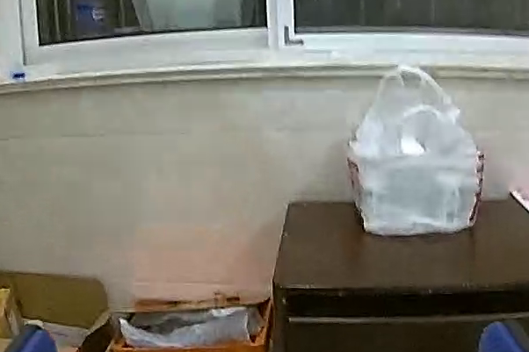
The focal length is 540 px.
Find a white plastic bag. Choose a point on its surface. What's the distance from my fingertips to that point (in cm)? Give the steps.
Where the fingertips would meet: at (265, 318), depth ~ 13.1 cm
White plastic bag: at (416, 167), depth ~ 98.7 cm
Forward = object depth - fingertip depth = 98.7 - 13.1 = 85.6 cm
Right of the fingertips ~ 28.0 cm
Down from the fingertips ~ -5.3 cm
Total distance = sqrt(forward**2 + right**2 + down**2) = sqrt(85.6**2 + 28.0**2 + (-5.3)**2) = 90.2 cm
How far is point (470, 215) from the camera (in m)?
1.032
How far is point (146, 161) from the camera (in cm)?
128.1
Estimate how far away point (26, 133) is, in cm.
129.6
